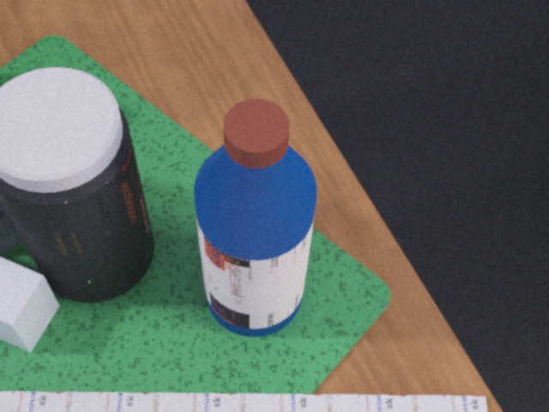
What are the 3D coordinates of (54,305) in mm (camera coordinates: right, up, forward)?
(-139, -63, 500)

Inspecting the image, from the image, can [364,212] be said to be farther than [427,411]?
Yes

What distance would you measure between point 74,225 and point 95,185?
0.099 feet

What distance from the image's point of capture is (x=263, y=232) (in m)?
0.39

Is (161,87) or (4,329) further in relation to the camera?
(161,87)

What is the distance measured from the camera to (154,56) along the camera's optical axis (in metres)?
0.62

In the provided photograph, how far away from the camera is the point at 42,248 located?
44.3 centimetres

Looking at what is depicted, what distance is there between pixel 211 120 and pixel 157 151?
0.159 feet

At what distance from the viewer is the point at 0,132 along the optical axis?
0.39 m

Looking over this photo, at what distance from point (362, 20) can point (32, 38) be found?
3.040 ft

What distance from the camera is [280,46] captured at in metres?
1.42

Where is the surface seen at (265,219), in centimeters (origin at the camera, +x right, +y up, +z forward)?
(-0.4, -0.6, 38.3)

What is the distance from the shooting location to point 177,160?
566mm

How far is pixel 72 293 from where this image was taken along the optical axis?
49.2cm

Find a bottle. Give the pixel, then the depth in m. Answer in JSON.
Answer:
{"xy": [255, 221], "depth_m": 0.383}

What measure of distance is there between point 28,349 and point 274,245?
7.51 inches

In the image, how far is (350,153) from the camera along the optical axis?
51.42 inches

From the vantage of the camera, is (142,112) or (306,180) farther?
(142,112)
